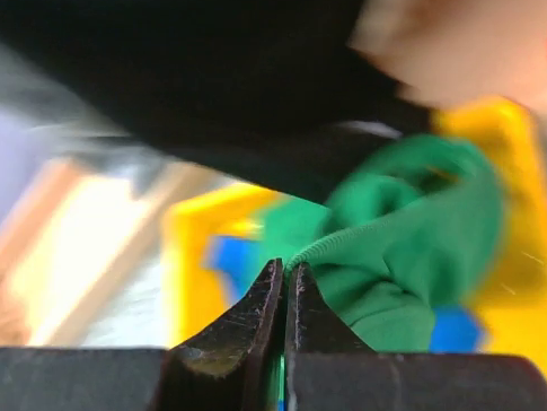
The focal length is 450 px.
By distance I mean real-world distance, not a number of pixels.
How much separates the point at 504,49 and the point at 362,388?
0.465 m

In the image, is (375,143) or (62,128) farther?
(62,128)

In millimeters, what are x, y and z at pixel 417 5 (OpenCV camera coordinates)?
(157, -219, 476)

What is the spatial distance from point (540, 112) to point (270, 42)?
23.1cm

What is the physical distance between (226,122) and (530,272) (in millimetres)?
280

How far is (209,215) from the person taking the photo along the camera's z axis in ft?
1.689

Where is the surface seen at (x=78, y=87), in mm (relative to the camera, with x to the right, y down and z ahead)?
(-119, -72, 280)

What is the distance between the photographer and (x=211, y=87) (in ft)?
1.138

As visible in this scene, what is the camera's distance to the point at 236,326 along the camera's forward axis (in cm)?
8.9

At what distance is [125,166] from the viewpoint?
54.8 cm

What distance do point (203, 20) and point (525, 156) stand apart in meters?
0.255

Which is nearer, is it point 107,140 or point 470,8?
point 470,8

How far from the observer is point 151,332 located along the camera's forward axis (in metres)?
0.569

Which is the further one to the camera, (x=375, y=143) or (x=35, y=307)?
(x=35, y=307)

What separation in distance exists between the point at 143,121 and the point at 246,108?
0.311 feet

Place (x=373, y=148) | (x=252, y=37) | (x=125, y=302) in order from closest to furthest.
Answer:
(x=252, y=37) → (x=373, y=148) → (x=125, y=302)

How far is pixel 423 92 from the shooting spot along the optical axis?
1.457ft

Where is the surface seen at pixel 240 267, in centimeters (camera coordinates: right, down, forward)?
(-3.6, 6.8, 49.1)

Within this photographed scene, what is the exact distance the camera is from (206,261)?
520 millimetres

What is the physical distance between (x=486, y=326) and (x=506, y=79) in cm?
22.8

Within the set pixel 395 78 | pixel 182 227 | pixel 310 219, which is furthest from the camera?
pixel 182 227

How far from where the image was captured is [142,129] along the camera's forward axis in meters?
0.316

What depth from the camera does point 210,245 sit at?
52.1 cm
